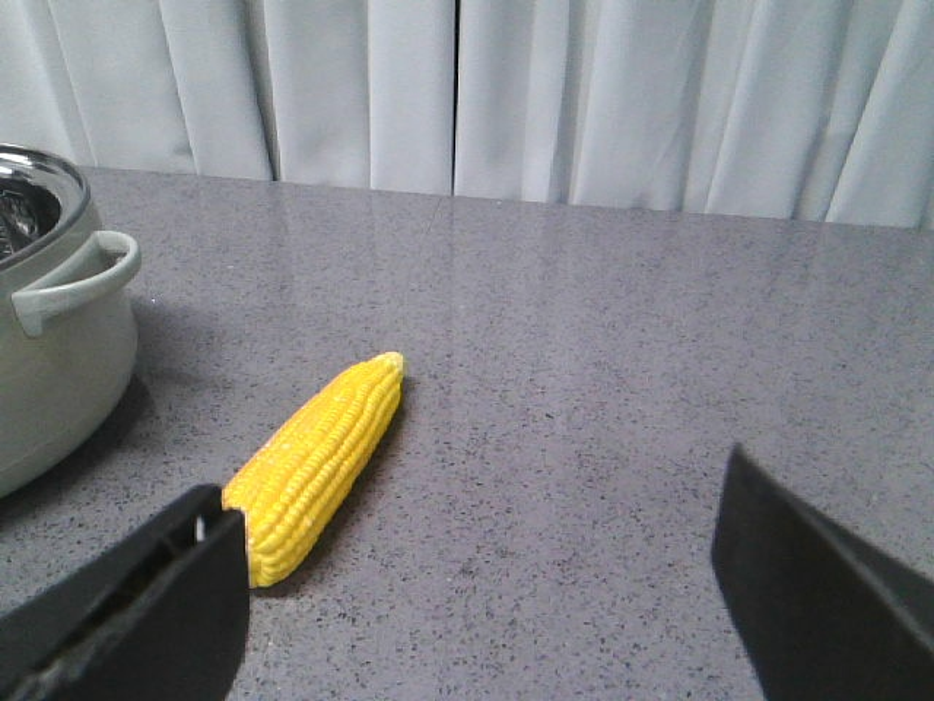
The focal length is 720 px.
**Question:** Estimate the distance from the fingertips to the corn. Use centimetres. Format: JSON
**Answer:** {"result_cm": 25.1}

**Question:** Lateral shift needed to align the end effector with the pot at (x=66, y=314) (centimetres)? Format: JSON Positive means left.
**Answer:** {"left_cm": 20.6}

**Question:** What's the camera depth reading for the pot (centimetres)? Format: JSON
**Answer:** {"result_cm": 36.8}

